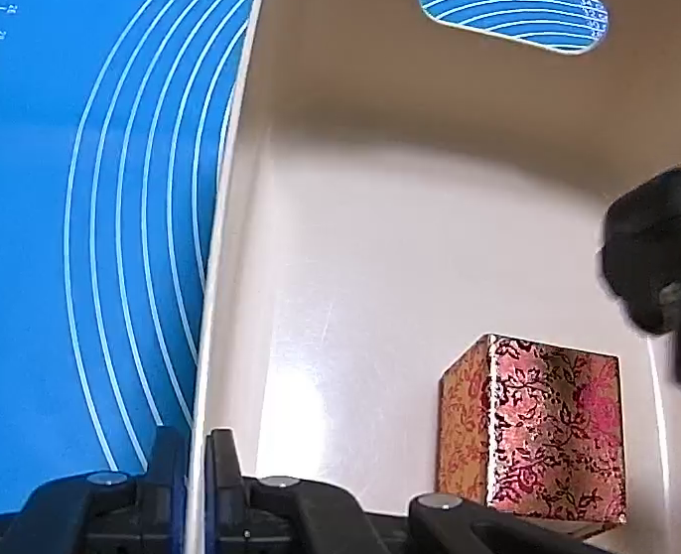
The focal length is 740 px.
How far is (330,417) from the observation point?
0.25 meters

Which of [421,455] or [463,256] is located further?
[463,256]

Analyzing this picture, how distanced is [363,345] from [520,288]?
0.247 ft

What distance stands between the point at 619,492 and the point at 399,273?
0.12 m

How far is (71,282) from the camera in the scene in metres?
0.26

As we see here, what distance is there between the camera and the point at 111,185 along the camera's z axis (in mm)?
283

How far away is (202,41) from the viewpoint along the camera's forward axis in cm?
33.7

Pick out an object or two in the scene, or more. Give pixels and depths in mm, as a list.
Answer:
- blue-matted counter [17, 177]: 275 mm
- red patterned box [533, 430]: 225 mm
- beige bin [394, 216]: 301 mm

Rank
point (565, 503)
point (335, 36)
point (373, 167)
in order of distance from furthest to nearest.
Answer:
point (373, 167)
point (335, 36)
point (565, 503)

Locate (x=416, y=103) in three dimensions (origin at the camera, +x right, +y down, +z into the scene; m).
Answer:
(0.034, -0.073, 0.312)

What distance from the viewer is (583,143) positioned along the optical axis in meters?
0.33

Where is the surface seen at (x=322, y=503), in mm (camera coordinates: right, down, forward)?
(-2, 31, 98)

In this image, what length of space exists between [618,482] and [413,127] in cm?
17.1

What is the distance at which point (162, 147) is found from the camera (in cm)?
29.9

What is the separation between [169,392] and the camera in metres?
0.25

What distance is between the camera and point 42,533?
0.259 ft

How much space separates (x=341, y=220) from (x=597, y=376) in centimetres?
11.7

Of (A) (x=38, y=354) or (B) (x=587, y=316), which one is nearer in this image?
(A) (x=38, y=354)
